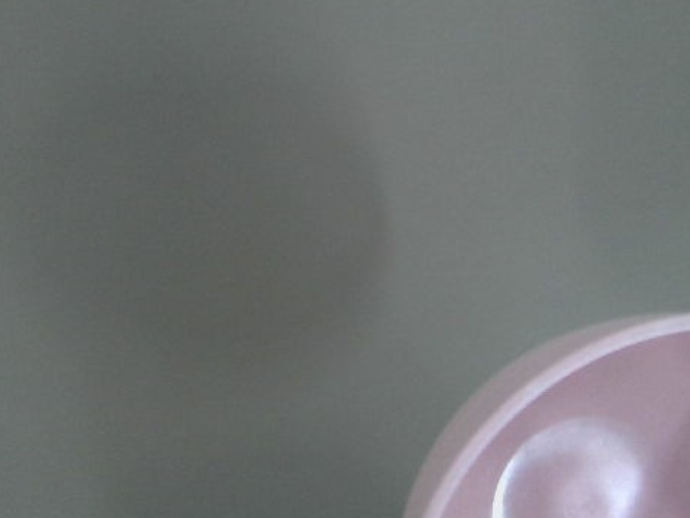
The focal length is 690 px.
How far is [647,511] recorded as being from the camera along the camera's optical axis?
203 millimetres

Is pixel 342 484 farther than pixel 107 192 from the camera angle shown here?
Yes

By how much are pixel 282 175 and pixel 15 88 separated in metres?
0.096

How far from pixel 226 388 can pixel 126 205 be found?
0.078m

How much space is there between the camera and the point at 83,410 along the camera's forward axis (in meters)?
0.258

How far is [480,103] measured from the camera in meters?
0.269

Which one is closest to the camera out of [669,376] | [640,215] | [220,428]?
[669,376]

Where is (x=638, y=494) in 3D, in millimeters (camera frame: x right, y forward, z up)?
(86, 203, -69)

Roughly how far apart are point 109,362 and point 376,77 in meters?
0.146

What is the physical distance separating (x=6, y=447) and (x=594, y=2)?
282 mm

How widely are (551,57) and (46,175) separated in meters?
0.195

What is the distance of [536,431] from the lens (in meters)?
0.201

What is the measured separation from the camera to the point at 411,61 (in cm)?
26.1

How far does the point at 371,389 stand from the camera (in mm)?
279

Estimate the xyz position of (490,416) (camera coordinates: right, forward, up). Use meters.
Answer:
(0.037, 0.178, -0.040)

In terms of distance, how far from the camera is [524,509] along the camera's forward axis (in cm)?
20.3

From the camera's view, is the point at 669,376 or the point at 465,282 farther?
the point at 465,282

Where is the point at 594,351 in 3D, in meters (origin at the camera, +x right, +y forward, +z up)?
(0.064, 0.177, -0.024)

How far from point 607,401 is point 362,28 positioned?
0.509ft

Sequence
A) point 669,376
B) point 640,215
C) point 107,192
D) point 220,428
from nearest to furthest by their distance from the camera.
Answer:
point 669,376 < point 107,192 < point 220,428 < point 640,215

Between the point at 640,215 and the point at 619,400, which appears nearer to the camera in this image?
the point at 619,400

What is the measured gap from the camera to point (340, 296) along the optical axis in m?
0.270

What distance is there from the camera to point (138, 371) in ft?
0.852
